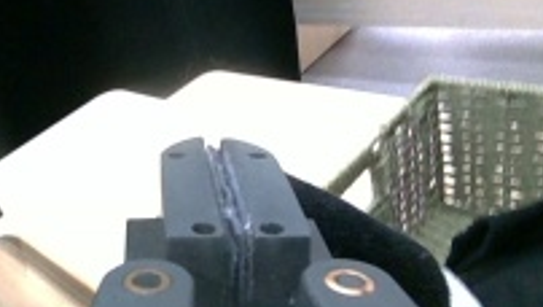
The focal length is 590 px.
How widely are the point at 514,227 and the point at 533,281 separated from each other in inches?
1.50

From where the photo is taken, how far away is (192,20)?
1.687 meters

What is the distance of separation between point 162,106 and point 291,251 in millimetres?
569

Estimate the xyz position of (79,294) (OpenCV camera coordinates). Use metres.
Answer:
(-0.175, 0.129, 0.511)

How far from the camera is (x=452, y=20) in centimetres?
170.2

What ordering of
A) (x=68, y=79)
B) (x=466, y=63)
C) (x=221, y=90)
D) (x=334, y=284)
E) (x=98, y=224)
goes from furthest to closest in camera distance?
(x=466, y=63) > (x=68, y=79) > (x=221, y=90) > (x=98, y=224) > (x=334, y=284)

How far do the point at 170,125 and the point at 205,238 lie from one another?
0.563 m

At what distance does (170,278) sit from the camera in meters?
0.068

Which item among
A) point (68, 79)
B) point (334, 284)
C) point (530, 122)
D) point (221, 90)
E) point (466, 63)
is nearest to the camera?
point (334, 284)

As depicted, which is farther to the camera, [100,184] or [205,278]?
[100,184]

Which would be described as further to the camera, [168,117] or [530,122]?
[168,117]

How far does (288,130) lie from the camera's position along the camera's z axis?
0.669m

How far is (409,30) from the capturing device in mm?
2301

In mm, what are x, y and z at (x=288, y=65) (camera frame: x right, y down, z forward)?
(40, -239, 1630)

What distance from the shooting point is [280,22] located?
1.557 m

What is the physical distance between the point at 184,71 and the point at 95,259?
141.1cm

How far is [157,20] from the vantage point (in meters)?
1.749

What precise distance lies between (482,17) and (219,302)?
5.616 ft

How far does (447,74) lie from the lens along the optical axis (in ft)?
6.558

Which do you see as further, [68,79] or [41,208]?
[68,79]

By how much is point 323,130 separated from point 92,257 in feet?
0.995

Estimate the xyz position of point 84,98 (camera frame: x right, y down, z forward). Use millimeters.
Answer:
(-533, -158, 1603)

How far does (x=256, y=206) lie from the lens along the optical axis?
87 mm
